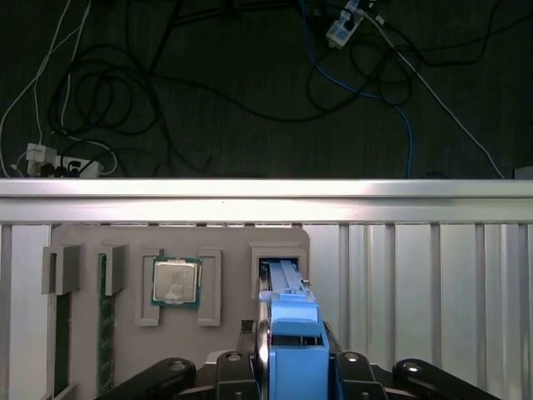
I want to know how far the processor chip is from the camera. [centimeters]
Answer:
24.7
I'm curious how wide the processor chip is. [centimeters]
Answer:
3.4
